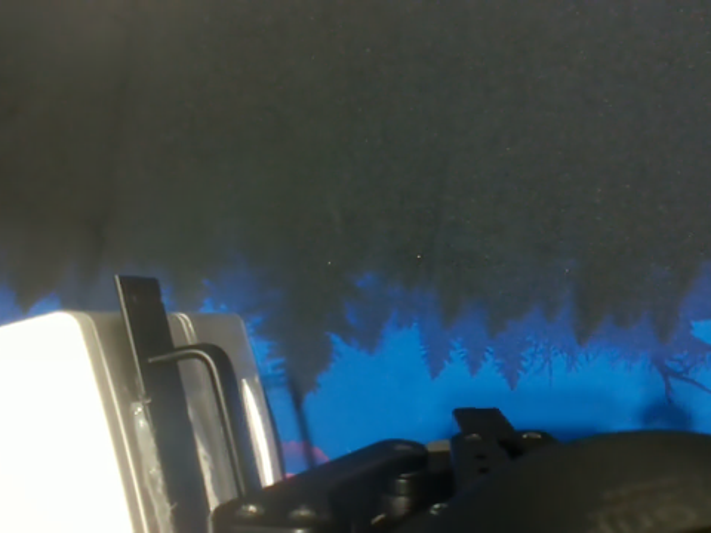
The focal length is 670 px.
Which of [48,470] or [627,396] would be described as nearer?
[48,470]

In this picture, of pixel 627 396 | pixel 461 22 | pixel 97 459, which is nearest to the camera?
pixel 97 459

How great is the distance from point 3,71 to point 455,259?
13.17 inches

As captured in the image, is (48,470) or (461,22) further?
(461,22)

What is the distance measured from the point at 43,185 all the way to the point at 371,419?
0.884 ft

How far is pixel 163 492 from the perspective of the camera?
0.249 meters

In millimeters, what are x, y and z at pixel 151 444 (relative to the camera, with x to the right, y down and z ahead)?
(-76, 67, 252)

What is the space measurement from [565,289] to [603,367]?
0.174ft

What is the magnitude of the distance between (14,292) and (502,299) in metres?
0.324

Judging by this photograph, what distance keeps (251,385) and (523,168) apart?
0.218 metres

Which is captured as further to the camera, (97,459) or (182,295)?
(182,295)

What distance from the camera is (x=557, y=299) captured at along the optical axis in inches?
16.39

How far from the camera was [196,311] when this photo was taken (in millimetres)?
441

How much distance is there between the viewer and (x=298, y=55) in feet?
1.460

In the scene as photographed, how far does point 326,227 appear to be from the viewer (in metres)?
0.435

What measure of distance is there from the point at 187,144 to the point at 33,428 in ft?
0.829

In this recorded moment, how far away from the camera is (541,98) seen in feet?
1.396

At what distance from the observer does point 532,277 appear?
419mm

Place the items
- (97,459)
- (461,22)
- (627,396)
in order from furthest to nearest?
(461,22)
(627,396)
(97,459)

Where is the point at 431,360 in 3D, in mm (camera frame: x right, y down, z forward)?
(48, 60, 423)

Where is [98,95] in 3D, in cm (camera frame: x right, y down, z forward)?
(-17.3, -11.6, 45.8)

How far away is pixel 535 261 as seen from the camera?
419mm

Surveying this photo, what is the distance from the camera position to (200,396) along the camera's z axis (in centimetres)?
29.4
